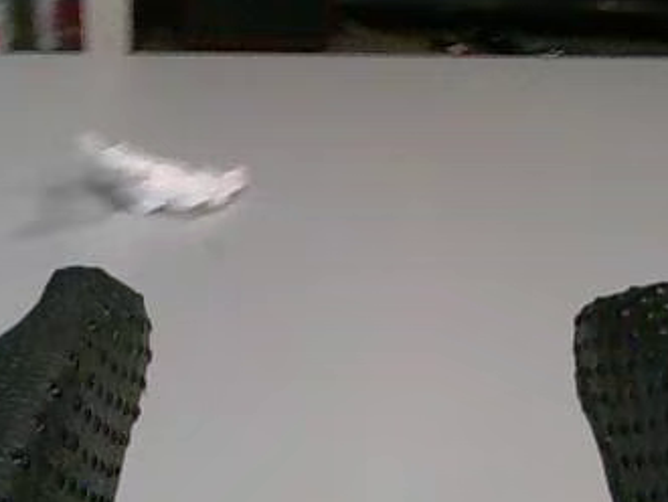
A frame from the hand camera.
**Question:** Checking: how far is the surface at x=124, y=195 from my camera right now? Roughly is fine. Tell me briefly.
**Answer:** The depth is 0.45 m.

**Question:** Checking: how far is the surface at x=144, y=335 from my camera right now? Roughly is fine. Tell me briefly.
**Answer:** The depth is 0.10 m.

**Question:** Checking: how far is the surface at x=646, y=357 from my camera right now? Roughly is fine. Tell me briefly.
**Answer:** The depth is 0.09 m.

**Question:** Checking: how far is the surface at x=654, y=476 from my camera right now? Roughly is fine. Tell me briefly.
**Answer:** The depth is 0.09 m.

